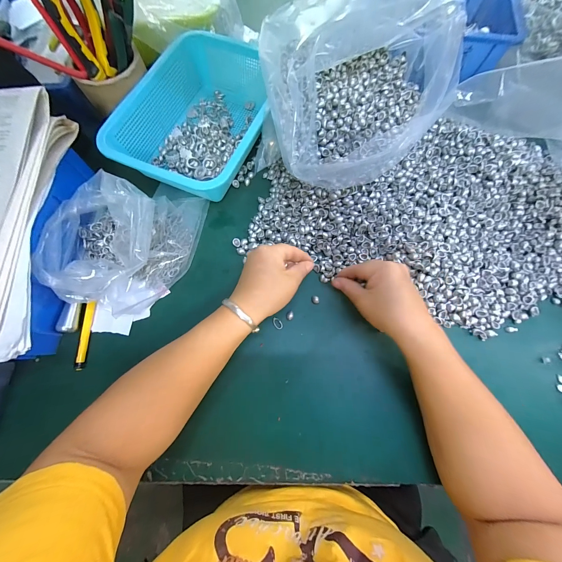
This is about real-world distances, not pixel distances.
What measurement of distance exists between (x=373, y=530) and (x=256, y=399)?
159 millimetres

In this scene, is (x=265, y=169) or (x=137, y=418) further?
(x=265, y=169)

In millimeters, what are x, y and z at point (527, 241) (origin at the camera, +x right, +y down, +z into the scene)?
(347, -56, 343)

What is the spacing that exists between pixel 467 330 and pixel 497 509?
18.2 cm

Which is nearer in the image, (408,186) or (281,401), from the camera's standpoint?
(281,401)

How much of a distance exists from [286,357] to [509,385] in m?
0.279

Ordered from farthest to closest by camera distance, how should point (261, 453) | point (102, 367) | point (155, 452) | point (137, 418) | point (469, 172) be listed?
1. point (469, 172)
2. point (102, 367)
3. point (261, 453)
4. point (155, 452)
5. point (137, 418)

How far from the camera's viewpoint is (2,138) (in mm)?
253

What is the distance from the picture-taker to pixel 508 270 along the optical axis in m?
0.326

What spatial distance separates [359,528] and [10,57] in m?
0.626

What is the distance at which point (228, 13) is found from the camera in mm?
413

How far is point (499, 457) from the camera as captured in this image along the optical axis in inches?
8.34

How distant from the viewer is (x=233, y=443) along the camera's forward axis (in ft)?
0.928

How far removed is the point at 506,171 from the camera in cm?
34.4

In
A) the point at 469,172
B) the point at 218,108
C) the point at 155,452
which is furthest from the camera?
the point at 218,108

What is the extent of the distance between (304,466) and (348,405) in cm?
8.4

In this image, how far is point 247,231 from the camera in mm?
361

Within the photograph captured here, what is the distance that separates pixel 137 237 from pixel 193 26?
36.8cm

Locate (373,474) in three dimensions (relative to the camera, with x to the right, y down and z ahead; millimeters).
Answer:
(104, 217, 273)

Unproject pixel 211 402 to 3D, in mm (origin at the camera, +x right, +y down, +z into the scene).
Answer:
(-84, 146, 293)

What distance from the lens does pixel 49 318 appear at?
30.2 centimetres

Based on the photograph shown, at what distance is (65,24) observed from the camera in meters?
0.276

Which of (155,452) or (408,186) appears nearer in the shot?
(155,452)
